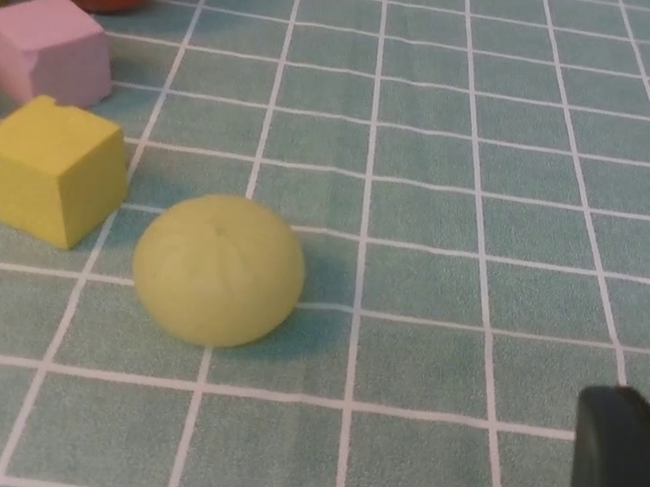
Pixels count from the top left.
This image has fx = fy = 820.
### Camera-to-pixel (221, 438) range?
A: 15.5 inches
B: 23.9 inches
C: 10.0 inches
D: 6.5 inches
C

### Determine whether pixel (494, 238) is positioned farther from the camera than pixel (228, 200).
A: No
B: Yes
B

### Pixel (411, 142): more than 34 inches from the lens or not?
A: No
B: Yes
A

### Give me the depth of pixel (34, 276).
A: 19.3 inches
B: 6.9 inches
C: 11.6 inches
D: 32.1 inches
C

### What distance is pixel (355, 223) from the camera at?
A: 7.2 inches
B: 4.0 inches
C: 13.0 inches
C

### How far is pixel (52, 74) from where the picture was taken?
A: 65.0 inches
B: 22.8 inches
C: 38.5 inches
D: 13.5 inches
D

